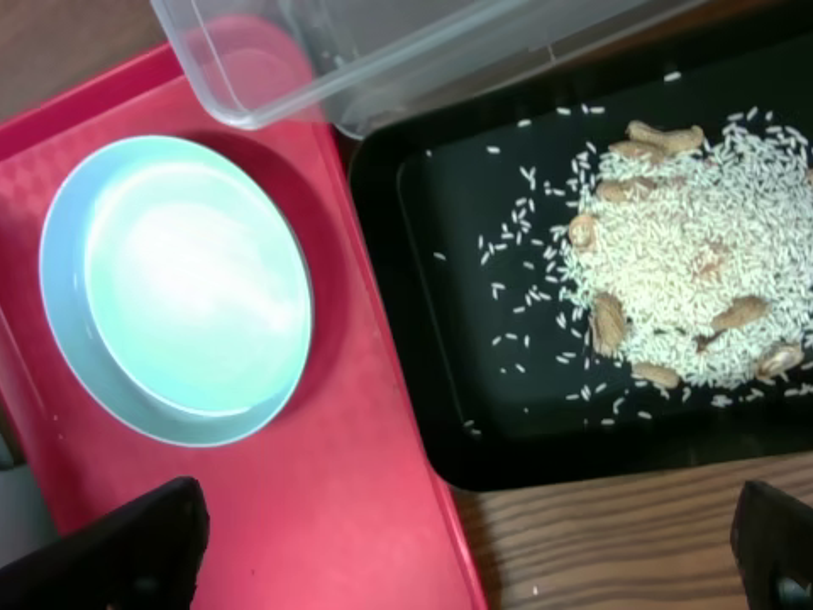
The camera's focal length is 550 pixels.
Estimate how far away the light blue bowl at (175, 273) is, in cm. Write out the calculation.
Real size ≈ 18.4 cm
Edges: (84, 161), (267, 422)
Size in the image = √((267 − 84)² + (422 − 161)²) = 319 px
Distance = focal length × real size / size in the image = 550 × 18.4 / 319 = 31.7 cm
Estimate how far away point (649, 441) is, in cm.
28.4
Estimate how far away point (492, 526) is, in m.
0.329
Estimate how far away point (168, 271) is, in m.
0.336
